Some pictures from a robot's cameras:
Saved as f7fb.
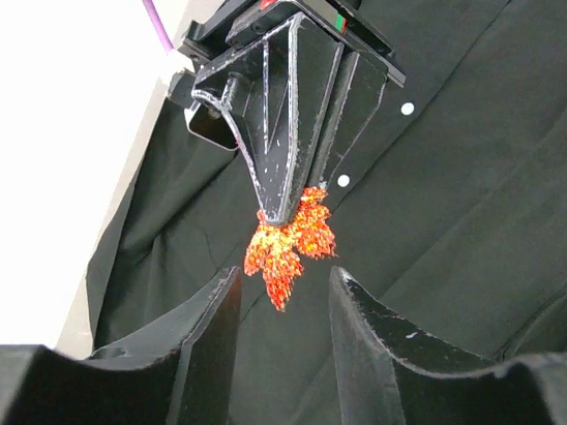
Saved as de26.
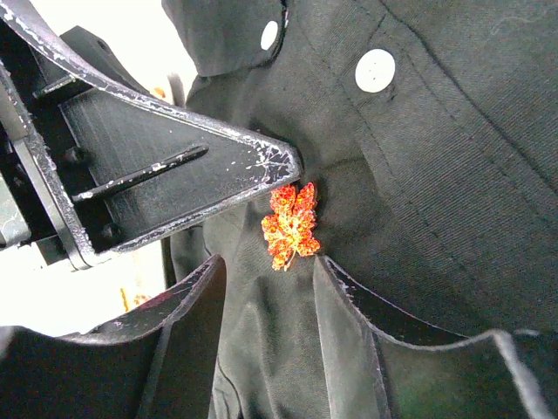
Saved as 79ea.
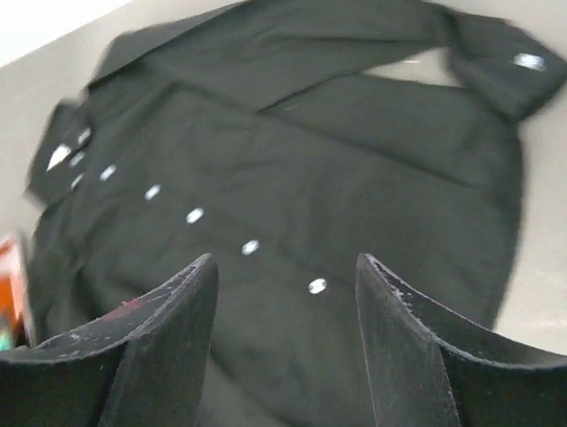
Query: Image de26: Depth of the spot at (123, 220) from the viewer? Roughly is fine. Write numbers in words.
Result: five inches
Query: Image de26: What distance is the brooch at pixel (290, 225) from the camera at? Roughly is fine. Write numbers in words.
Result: six inches
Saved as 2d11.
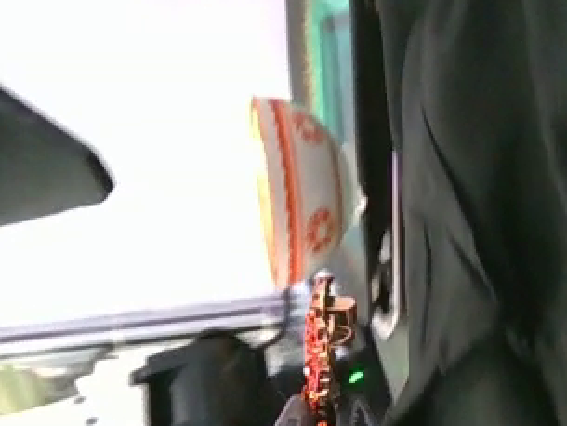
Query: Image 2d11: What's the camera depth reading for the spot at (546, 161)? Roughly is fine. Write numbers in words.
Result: eight inches
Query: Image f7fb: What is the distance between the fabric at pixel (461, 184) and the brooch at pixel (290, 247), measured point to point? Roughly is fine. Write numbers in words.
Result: nine inches
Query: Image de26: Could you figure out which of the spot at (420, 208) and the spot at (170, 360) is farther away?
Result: the spot at (420, 208)
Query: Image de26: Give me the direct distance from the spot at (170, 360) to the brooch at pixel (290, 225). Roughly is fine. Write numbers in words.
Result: four inches
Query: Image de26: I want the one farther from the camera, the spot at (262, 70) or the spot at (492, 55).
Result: the spot at (262, 70)
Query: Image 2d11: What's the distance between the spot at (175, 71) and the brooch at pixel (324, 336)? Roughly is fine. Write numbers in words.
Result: twenty-two inches
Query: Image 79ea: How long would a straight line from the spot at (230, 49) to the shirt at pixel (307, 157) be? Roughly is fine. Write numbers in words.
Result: six inches
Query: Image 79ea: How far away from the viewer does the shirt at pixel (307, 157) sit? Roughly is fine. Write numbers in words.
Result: seventeen inches
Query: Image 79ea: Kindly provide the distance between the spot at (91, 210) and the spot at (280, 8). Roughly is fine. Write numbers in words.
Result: fifteen inches
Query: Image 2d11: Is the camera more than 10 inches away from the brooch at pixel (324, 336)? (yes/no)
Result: no
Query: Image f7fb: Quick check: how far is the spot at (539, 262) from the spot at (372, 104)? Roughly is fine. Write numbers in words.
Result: eight inches
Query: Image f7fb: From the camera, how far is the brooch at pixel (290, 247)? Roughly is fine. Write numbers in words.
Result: six inches
